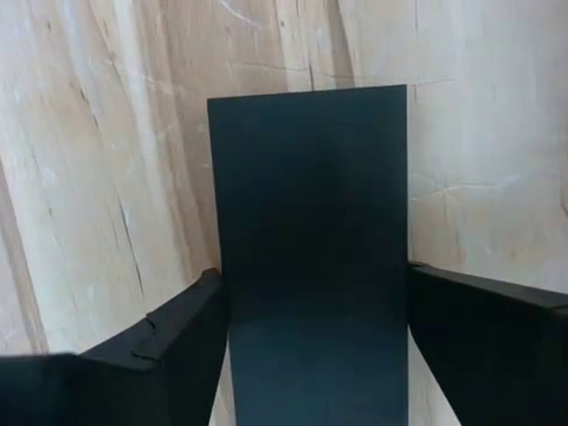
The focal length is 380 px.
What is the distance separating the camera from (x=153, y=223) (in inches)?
4.00

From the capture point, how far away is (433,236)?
0.319 feet

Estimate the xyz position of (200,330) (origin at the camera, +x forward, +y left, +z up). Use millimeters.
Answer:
(76, 17, -23)

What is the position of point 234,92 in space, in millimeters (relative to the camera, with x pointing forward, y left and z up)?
(93, 12, 29)

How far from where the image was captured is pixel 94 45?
0.093 meters

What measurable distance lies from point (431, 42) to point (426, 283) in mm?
56

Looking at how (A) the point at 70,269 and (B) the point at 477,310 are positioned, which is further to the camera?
(A) the point at 70,269

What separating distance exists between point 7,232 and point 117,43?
0.199ft

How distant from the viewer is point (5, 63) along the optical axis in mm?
96

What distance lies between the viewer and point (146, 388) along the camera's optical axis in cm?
5.2

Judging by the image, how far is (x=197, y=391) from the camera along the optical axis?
0.243 feet

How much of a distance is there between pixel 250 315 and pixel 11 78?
0.086m

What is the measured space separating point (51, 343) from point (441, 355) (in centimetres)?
10.8

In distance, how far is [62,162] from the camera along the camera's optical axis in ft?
0.328

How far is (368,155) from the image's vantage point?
9.1 cm

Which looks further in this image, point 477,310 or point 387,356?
point 387,356

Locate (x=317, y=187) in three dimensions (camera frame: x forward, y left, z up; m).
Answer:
(0.093, -0.008, 0.006)

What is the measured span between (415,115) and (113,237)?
8.4 cm

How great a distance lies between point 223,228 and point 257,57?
0.138ft

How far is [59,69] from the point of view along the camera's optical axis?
0.311 ft
